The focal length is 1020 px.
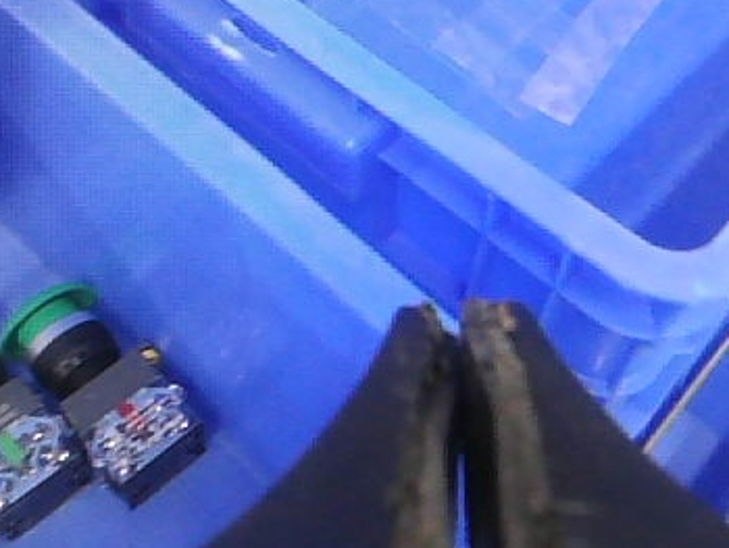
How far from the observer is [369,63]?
0.297 metres

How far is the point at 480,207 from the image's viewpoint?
11.52 inches

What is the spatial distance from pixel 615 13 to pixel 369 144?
30.4 centimetres

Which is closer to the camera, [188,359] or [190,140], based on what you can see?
[190,140]

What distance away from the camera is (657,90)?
1.715 ft

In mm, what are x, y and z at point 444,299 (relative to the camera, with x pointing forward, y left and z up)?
(355, -28, -9)

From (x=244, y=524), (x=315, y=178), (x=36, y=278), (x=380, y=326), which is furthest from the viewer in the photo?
(x=36, y=278)

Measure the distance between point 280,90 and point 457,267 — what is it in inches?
3.15

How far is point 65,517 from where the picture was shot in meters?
0.381

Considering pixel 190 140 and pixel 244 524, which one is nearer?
pixel 244 524

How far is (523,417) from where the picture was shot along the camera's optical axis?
0.092 meters

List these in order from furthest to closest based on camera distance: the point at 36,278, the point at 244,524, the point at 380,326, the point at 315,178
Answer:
the point at 36,278 → the point at 315,178 → the point at 380,326 → the point at 244,524

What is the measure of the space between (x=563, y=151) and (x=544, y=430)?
1.385 ft

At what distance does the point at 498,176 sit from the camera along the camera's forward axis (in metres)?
0.280

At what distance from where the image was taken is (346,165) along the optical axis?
1.014 ft

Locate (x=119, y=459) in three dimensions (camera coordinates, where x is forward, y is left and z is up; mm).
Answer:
(364, 81, -61)

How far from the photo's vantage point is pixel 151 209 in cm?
31.5

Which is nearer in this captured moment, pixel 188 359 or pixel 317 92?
pixel 317 92

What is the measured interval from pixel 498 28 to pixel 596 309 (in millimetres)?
286

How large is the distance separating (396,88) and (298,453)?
0.134 m

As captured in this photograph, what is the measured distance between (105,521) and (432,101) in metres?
0.194

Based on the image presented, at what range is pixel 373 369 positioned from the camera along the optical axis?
0.106m

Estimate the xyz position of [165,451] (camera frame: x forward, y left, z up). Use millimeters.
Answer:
(369, 67, -59)
